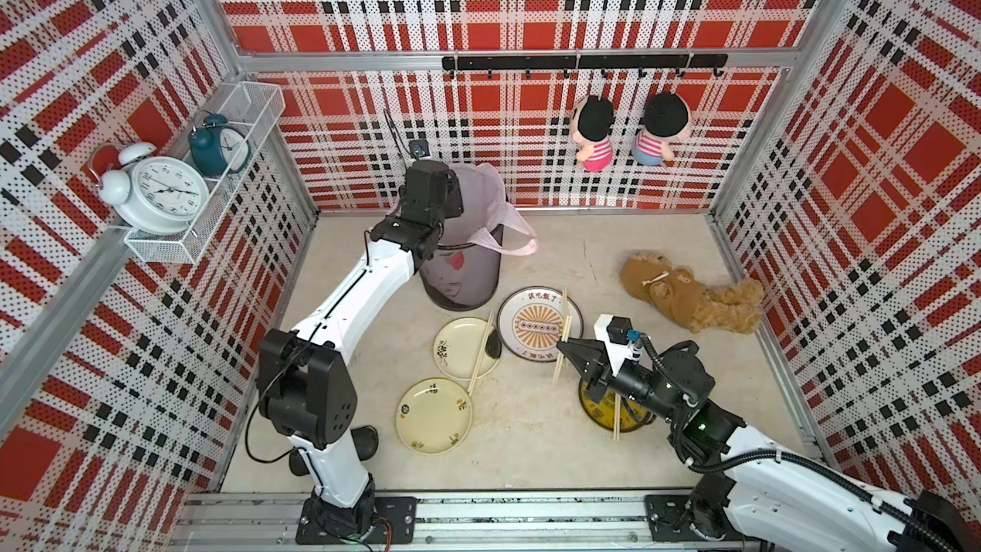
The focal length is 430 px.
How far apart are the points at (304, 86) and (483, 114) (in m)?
0.414
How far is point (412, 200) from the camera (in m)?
0.646
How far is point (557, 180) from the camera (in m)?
1.238
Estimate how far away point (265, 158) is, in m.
1.051
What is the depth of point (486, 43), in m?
0.909
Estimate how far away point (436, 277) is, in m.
0.921
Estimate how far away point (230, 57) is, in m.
0.884
